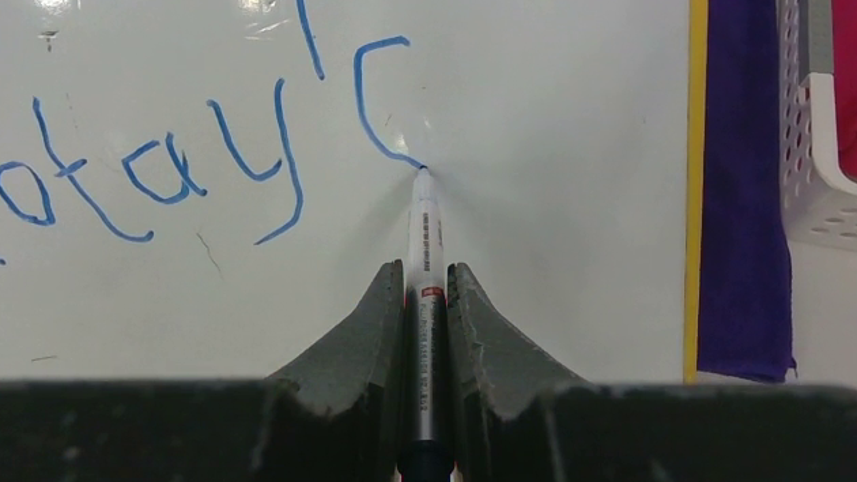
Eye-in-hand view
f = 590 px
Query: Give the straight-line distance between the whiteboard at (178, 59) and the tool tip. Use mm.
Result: 111 mm
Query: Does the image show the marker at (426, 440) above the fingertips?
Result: nope
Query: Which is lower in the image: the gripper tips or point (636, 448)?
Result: point (636, 448)
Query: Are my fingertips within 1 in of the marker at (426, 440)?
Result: nope
